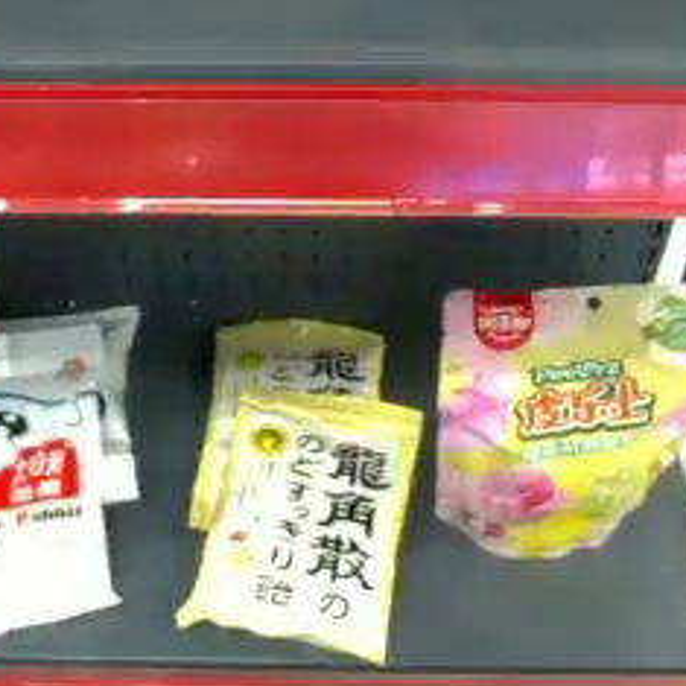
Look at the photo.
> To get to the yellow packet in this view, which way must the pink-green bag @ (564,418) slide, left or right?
Left.
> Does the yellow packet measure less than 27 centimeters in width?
Yes.
